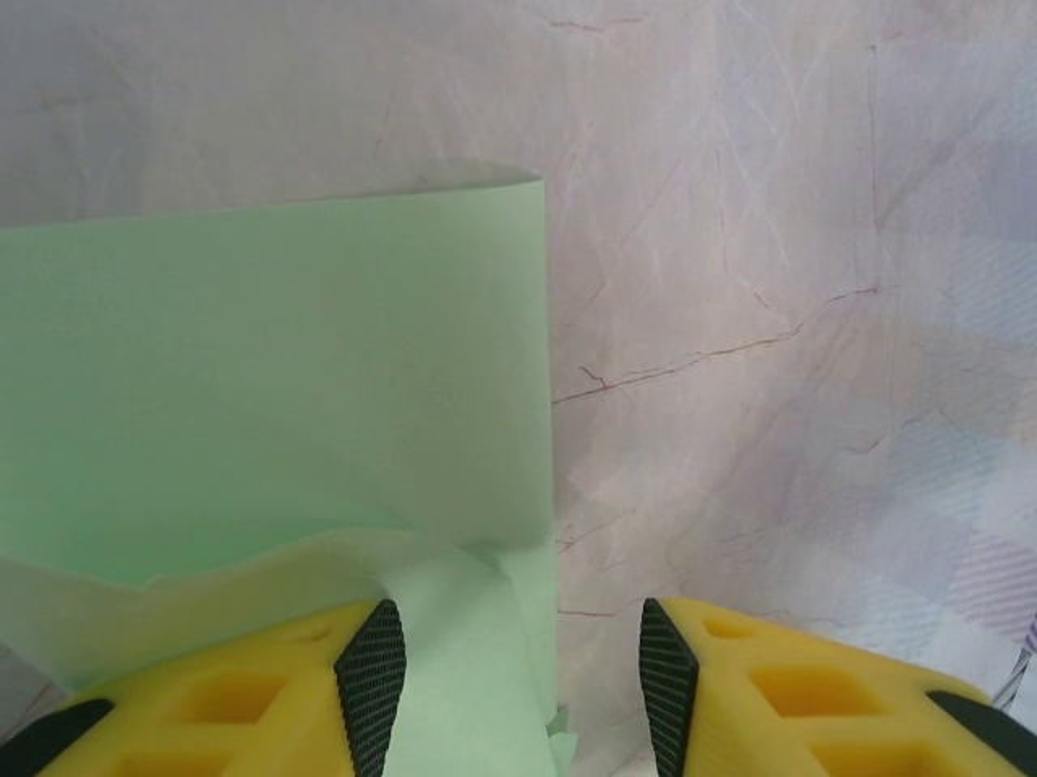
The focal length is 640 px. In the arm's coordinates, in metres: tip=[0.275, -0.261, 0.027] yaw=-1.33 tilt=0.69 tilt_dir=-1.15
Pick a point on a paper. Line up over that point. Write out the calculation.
Paper: pixel (235, 384)
Going straight down, the gripper lands at: (471, 595)
Gap right in the picture ~ -0.030 m
Gap up in the picture ~ 0.042 m
Picture right, in the arm's axes = (cos(yaw), sin(yaw)) = (cos(-1.33), sin(-1.33)) = (0.238, -0.971)
Picture up, in the arm's axes = (-sin(yaw), cos(yaw)) = (0.971, 0.238)
Move = gap right * picture right + gap up * picture up = -0.030 * (0.238, -0.971) + 0.042 * (0.971, 0.238) = (0.034, 0.039) m
New position = tip + move = (0.275, -0.261) + (0.034, 0.039) = (0.309, -0.222) m
Length of the move = sqrt(0.034**2 + 0.039**2) = 0.052 m
Already lined up (within 0.02 m)? 0.052 >= 0.02, so no
